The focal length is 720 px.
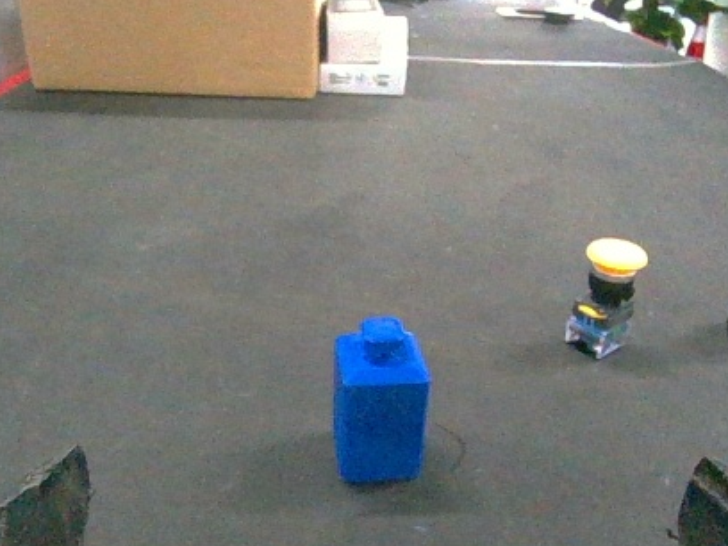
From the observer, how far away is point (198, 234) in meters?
0.705

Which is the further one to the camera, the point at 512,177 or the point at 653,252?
the point at 512,177

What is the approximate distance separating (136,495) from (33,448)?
8.0 cm

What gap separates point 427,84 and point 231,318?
0.836 m

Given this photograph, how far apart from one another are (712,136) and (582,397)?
73.4cm

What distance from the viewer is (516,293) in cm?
61.5

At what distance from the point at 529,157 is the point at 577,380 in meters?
0.505

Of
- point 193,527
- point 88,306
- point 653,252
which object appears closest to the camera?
point 193,527

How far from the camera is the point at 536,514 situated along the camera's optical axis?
0.389 meters

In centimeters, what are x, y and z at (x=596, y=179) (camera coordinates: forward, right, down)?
(88.9, 27.6, -11.0)

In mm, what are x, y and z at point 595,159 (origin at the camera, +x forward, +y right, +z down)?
(961, 295, -144)

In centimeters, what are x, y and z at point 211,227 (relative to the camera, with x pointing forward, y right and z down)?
(71.9, -15.3, -4.5)

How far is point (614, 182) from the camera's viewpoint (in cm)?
88.5

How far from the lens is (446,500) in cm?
39.3

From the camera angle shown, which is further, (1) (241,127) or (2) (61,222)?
(1) (241,127)

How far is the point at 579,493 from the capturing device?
40.5 cm

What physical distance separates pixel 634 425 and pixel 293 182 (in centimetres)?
49.4

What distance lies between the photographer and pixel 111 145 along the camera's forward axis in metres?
0.934

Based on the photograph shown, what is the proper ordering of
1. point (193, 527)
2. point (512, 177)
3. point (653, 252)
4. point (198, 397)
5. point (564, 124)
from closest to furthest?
1. point (193, 527)
2. point (198, 397)
3. point (653, 252)
4. point (512, 177)
5. point (564, 124)

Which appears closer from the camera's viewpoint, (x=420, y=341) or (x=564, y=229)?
(x=420, y=341)

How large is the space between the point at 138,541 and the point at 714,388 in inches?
15.28

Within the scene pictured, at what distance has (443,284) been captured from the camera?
2.050 feet

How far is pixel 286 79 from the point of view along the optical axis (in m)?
1.144
